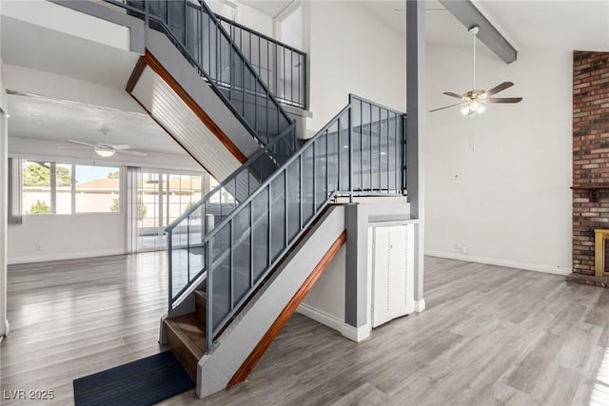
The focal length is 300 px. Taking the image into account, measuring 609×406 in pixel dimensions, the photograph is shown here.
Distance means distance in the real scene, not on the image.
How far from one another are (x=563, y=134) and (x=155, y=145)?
843 centimetres

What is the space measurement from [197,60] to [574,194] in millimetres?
6601

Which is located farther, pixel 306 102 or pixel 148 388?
pixel 306 102

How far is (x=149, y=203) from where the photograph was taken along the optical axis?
820cm

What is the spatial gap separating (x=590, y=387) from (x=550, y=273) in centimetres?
429

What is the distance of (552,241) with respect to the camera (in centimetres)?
565

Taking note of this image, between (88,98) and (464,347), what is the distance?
482 cm

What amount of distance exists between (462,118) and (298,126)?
4409 millimetres

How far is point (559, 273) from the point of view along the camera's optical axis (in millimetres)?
5566

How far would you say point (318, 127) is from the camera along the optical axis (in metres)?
5.70

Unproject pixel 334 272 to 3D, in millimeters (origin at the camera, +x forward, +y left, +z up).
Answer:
(3227, -327, -758)

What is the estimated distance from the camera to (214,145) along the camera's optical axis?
12.9 feet

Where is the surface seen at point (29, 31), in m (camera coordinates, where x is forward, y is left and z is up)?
(2.45, 2.28, 1.42)

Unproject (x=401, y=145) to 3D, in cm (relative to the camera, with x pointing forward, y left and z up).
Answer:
(381, -124, 74)

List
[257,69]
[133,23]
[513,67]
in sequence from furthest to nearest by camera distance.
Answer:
[513,67] → [257,69] → [133,23]

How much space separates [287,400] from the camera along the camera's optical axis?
2.07 metres

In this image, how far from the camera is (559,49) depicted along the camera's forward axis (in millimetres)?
5461

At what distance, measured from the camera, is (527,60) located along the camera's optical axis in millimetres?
5867

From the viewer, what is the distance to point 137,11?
286cm

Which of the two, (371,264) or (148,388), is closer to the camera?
(148,388)

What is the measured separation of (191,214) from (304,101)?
312cm

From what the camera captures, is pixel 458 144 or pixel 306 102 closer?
pixel 306 102

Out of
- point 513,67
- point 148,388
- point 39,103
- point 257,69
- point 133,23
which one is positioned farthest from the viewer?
point 513,67
